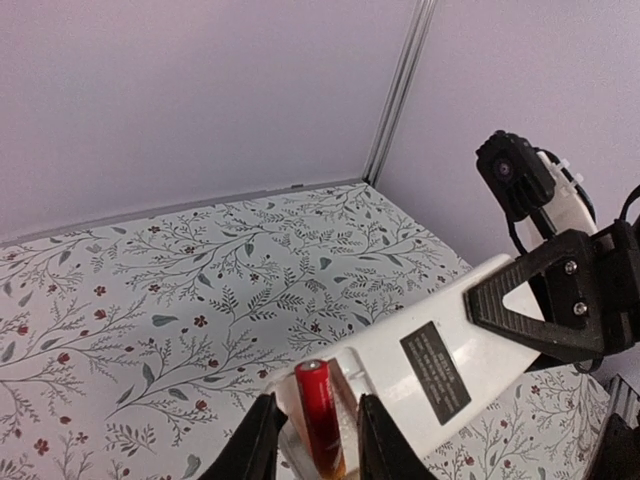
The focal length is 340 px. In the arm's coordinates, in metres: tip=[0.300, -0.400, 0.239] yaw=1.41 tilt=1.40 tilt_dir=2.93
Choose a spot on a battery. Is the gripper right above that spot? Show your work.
Battery: at (312, 372)
Spot straight below the gripper: (318, 411)
Gap right in the picture ≈ -0.004 m
Gap up in the picture ≈ 0.007 m
Picture right, in the arm's axes = (cos(yaw), sin(yaw)) = (cos(1.41), sin(1.41)) = (0.160, 0.987)
Picture up, in the arm's axes = (-sin(yaw), cos(yaw)) = (-0.987, 0.160)
Move = gap right × picture right + gap up × picture up = -0.004 × (0.160, 0.987) + 0.007 × (-0.987, 0.160) = (-0.008, -0.003) m
New position = tip + move = (0.300, -0.400) + (-0.008, -0.003) = (0.292, -0.403) m
Distance to move = √((-0.008)² + (-0.003)²) = 0.009 m
Lined up (within 0.02 m)? 0.009 < 0.02, so yes
